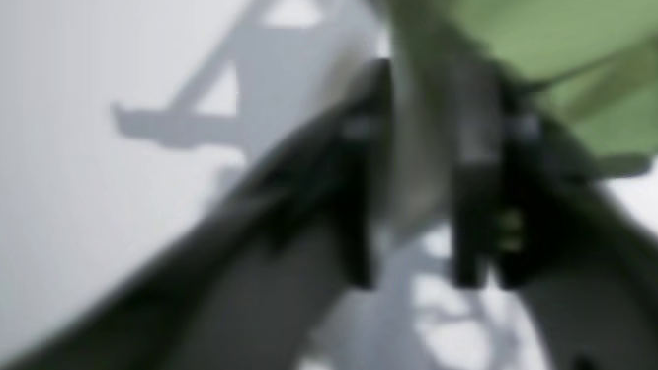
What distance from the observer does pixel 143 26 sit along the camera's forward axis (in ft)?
0.66

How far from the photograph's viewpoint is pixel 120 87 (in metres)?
0.21

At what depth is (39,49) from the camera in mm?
223

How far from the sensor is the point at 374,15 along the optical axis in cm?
16.8

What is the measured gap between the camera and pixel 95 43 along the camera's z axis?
0.693 feet

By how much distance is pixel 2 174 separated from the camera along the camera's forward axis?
0.840ft

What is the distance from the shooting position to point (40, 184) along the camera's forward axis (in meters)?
0.25

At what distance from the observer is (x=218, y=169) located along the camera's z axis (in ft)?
0.69

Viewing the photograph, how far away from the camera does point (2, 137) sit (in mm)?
248
